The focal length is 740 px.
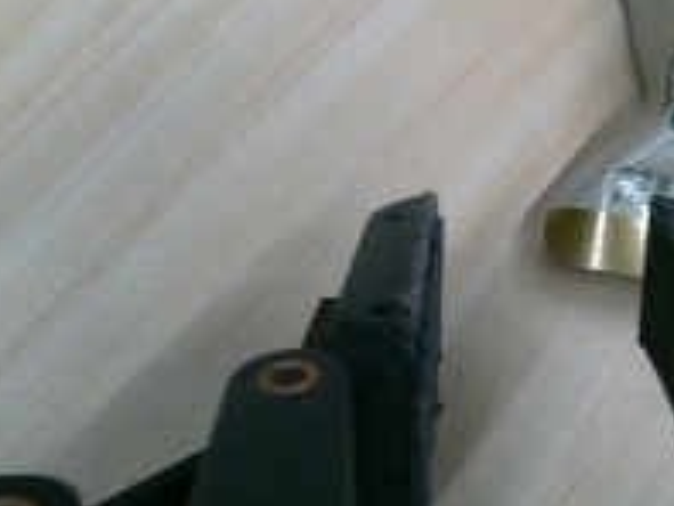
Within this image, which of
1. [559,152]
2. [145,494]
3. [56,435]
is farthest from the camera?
[559,152]

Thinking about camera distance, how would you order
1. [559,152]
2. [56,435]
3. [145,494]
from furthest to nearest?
[559,152] > [56,435] > [145,494]

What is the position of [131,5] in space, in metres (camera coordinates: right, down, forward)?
(-0.039, -0.049, 0.152)

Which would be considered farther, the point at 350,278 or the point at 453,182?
the point at 453,182

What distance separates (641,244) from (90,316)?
96 mm

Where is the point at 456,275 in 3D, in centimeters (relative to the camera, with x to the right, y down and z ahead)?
(2.3, 0.4, 13.9)

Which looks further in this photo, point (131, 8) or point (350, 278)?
point (131, 8)

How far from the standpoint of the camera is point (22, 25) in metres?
0.149

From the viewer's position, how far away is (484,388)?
0.435 ft

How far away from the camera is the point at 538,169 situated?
147mm

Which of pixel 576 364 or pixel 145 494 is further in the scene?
pixel 576 364

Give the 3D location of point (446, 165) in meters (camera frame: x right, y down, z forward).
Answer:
(0.022, -0.017, 0.145)

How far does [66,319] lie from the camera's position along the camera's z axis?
13.3 centimetres

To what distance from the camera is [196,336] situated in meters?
0.133

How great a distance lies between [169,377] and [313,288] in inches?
1.09

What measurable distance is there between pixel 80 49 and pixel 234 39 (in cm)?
2.8

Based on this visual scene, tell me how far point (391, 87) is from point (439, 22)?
20 millimetres

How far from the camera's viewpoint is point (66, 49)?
0.148 metres

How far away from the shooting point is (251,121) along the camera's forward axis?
146 millimetres

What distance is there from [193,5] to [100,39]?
19 mm

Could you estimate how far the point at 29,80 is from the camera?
0.146 meters

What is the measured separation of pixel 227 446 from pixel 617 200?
91 mm

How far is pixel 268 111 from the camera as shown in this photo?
147 millimetres
